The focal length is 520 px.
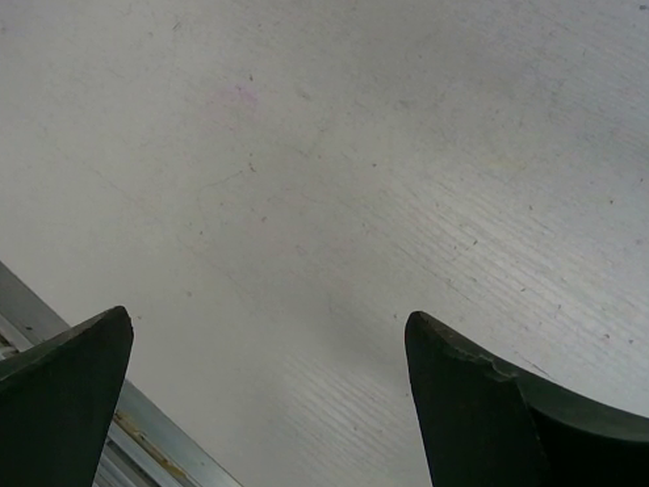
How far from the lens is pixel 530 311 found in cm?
27.5

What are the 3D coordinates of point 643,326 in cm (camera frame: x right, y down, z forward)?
(15.8, 4.2, 26.4)

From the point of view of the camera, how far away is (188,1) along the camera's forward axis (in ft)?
1.112

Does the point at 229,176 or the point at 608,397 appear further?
the point at 229,176

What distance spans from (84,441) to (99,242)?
9.65 inches

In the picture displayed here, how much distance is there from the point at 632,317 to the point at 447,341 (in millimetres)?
195

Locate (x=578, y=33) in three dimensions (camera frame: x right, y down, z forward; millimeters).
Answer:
(135, -112, 288)

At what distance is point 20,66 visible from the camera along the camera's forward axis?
36.1cm

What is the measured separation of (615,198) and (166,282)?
0.257m

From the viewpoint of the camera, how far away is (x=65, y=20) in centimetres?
35.8

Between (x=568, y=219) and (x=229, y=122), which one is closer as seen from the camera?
(x=568, y=219)

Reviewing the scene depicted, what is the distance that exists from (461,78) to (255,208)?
0.139 meters

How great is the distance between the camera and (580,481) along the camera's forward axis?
65mm

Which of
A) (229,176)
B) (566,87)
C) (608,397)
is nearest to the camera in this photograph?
(608,397)

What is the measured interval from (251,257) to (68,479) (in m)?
0.212

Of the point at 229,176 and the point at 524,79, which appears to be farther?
the point at 229,176

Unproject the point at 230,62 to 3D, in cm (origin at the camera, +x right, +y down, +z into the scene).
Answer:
(-6.0, -11.5, 32.8)

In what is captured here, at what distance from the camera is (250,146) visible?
1.043 feet

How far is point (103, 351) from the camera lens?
4.78 inches

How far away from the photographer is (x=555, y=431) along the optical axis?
2.81 inches

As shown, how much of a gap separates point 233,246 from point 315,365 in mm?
87

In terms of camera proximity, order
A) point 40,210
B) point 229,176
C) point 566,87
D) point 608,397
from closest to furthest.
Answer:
point 608,397
point 566,87
point 229,176
point 40,210

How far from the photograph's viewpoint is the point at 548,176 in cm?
28.2
